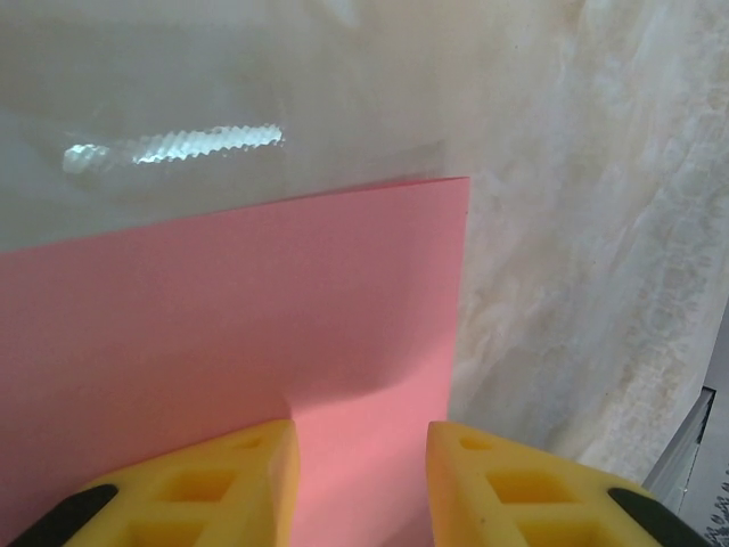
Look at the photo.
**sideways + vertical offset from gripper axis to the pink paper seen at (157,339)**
0.031m to the left, then 0.034m up

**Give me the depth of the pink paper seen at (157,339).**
0.067m

